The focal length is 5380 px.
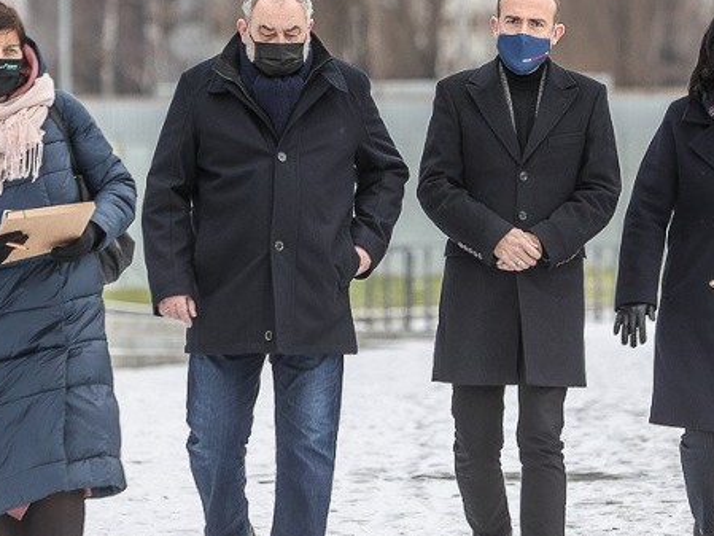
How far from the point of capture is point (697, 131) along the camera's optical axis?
628 inches

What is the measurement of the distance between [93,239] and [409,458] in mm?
10212

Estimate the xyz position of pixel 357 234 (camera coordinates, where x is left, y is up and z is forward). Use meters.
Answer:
(0.00, 0.10, 15.74)

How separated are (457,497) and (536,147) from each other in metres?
5.97

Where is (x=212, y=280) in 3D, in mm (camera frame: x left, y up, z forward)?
(414, -36, 15396)

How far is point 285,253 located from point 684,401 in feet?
4.62

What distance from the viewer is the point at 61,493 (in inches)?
556

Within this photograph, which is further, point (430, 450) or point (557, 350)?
point (430, 450)

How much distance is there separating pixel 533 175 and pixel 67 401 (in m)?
2.06

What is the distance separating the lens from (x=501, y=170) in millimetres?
15673

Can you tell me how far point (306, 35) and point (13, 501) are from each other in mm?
2033

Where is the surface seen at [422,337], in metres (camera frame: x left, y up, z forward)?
(-0.51, -0.55, 42.25)

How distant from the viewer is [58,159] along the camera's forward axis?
1447 centimetres

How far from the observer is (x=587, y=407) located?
29092mm

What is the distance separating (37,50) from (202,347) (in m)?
1.18

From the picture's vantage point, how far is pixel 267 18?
15257mm

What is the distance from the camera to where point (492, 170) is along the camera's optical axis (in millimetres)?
15697

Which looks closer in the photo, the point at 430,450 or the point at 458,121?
the point at 458,121

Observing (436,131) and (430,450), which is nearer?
(436,131)

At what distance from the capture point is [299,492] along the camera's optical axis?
50.2ft

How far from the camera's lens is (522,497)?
15613 mm
